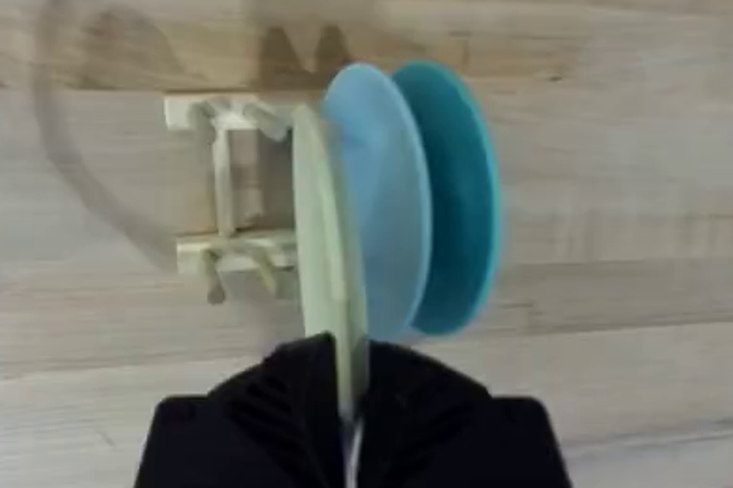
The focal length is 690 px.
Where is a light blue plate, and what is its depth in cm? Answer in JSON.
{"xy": [366, 110], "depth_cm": 26.3}
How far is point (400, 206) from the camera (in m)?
0.25
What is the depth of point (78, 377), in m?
0.35
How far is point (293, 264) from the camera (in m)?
0.34
